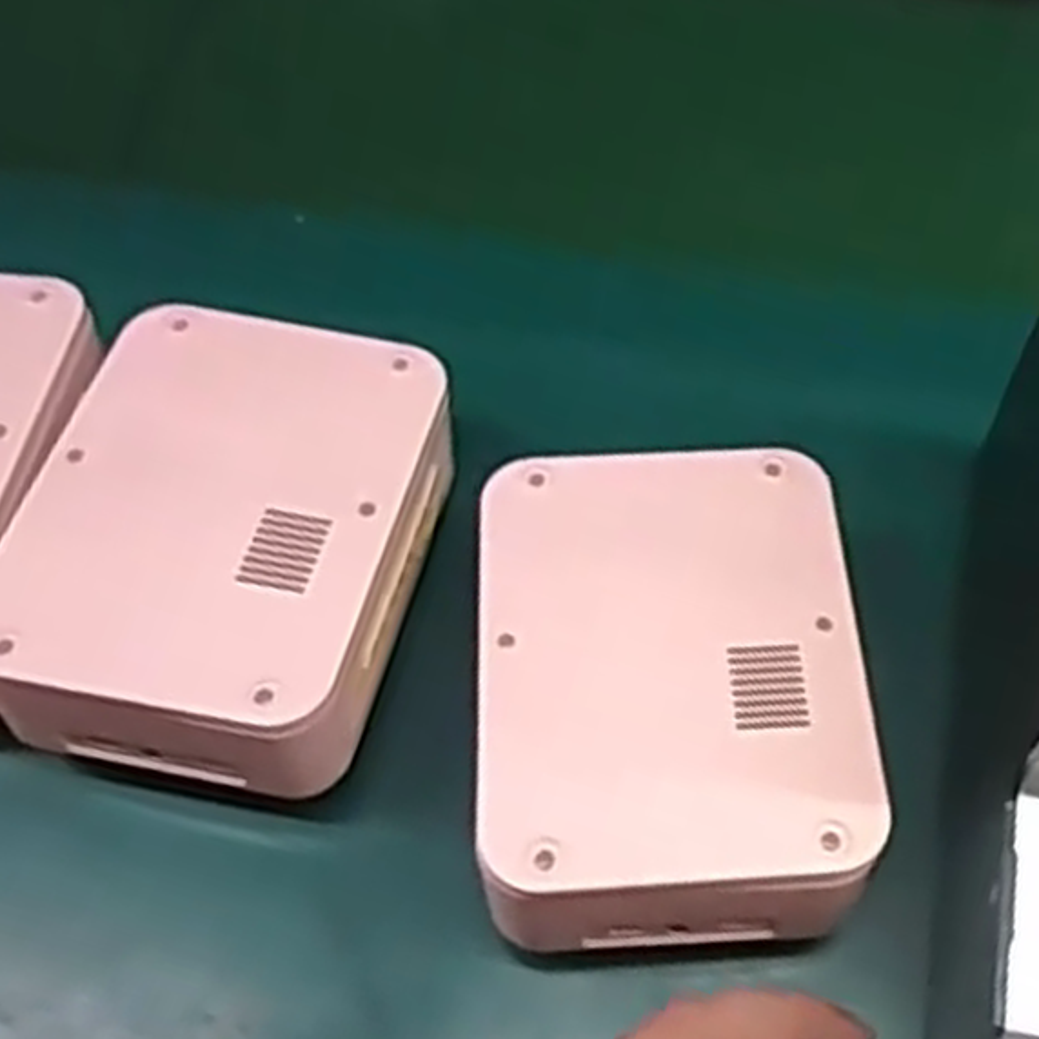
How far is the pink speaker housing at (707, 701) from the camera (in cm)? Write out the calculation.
Edges: (688, 450), (688, 945)
Real span ≈ 13.2 cm
Span in the image = 945 - 450 = 495 px
Focal length ≈ 1410 px
Depth = focal length × real span / span in the image = 1410 × 13.2 / 495 = 37.6 cm
